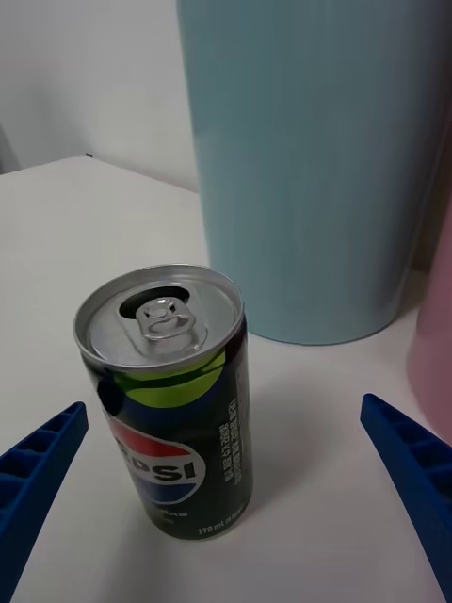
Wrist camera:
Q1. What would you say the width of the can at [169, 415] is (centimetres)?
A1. approx. 4.8cm

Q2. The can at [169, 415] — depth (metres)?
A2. approx. 0.104m

